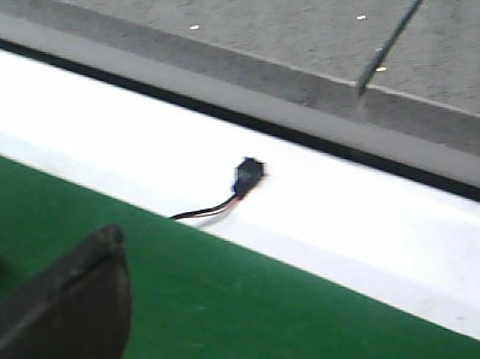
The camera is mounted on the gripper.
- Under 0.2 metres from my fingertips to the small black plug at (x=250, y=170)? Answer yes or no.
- No.
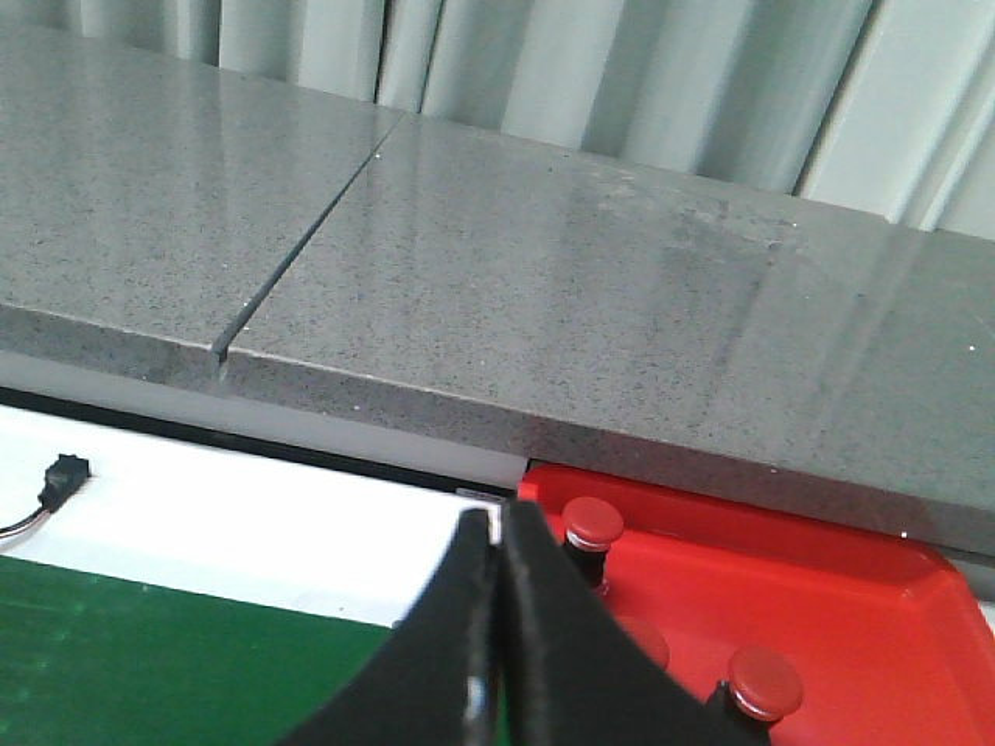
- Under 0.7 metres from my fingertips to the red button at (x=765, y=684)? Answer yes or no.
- Yes.
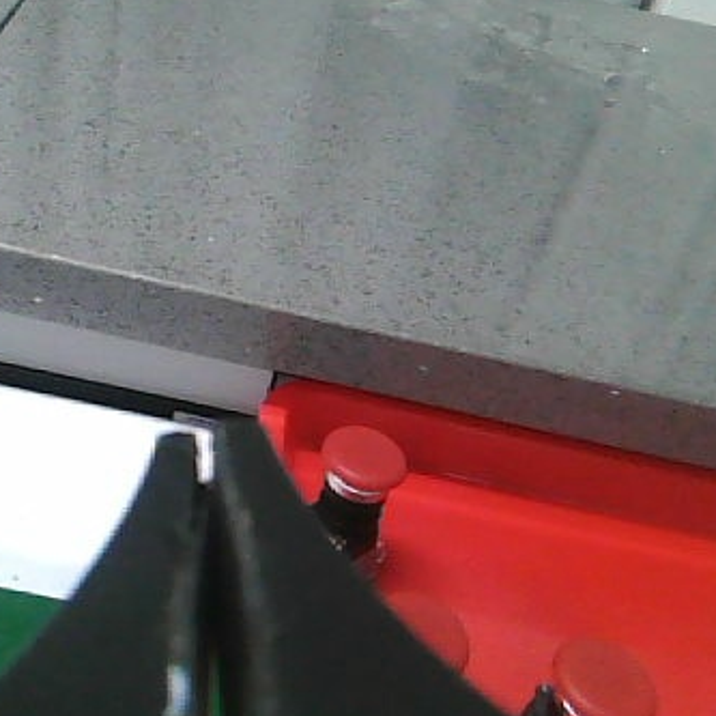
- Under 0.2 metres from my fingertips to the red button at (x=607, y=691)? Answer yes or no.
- No.
